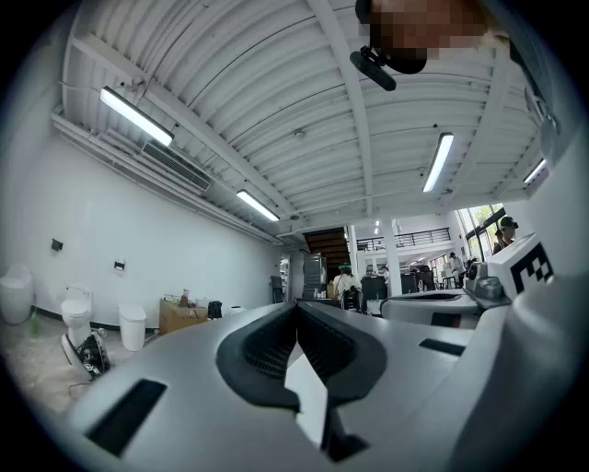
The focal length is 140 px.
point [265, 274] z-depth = 174.4 in.
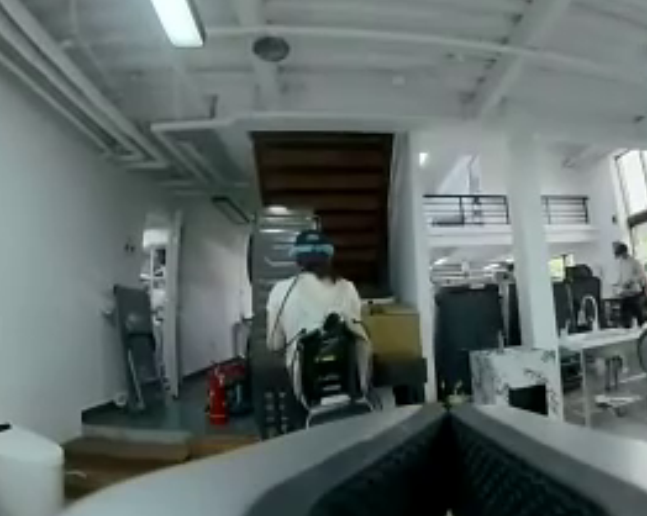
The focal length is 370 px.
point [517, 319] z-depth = 119.3 in.
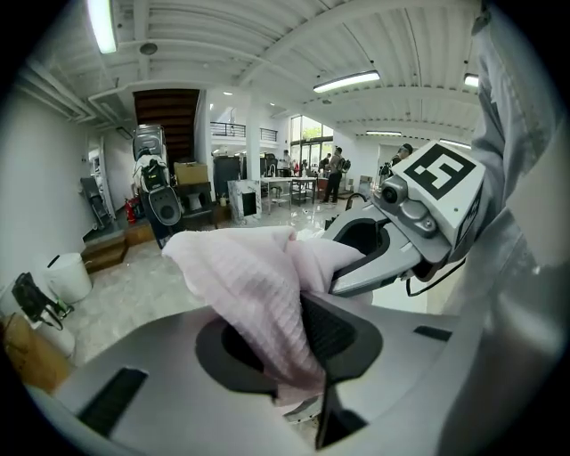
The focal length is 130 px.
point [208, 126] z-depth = 80.3 in.
